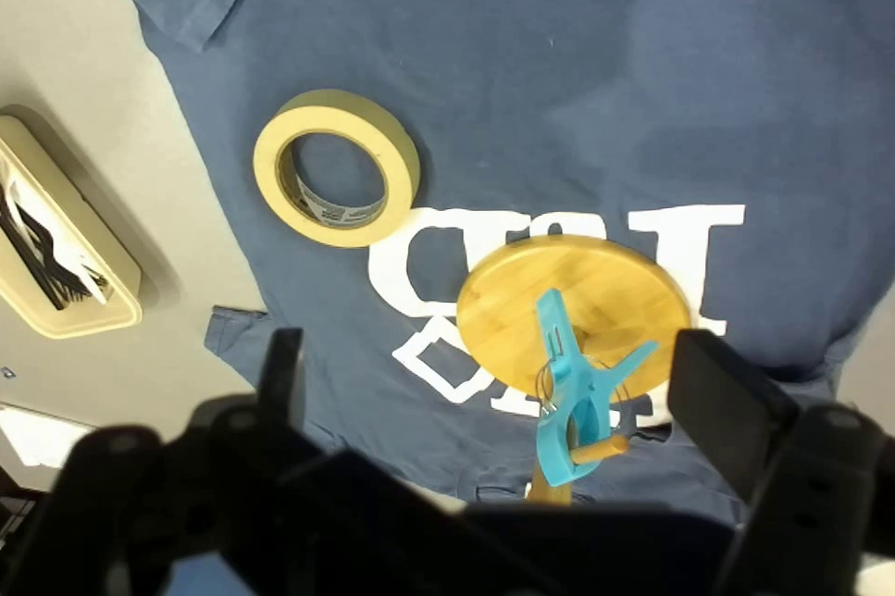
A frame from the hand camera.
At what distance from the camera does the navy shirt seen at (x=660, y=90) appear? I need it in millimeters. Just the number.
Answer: 378
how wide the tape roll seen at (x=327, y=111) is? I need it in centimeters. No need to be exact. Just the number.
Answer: 11
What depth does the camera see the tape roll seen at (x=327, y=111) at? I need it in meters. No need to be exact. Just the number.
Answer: 0.43
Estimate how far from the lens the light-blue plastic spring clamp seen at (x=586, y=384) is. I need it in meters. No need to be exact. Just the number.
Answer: 0.43
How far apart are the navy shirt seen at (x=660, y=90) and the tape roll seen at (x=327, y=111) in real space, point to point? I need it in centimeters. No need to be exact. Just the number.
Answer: 19
